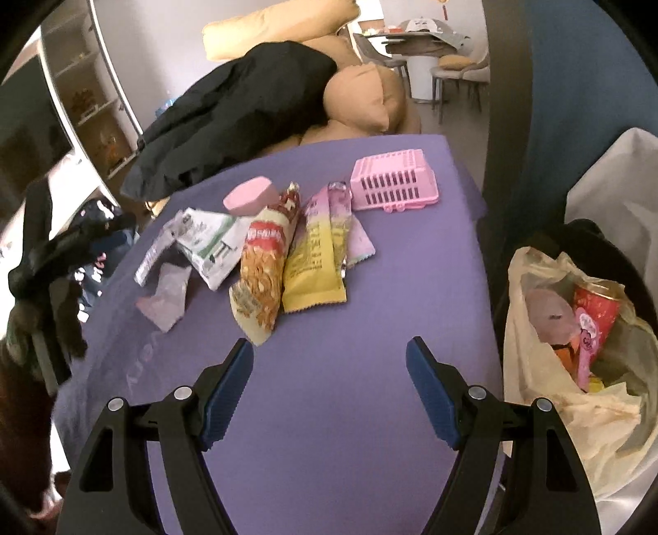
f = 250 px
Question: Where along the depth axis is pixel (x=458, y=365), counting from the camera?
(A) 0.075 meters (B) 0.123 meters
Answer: B

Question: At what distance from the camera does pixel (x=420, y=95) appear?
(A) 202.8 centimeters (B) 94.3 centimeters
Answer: A

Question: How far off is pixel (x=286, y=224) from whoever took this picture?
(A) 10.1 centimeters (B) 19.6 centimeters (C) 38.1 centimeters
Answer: B

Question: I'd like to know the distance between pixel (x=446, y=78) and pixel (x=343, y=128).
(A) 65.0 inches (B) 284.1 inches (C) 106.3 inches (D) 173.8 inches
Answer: A

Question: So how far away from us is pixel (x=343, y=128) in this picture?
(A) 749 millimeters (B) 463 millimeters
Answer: B

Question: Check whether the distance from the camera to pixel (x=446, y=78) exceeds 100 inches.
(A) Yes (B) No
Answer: B

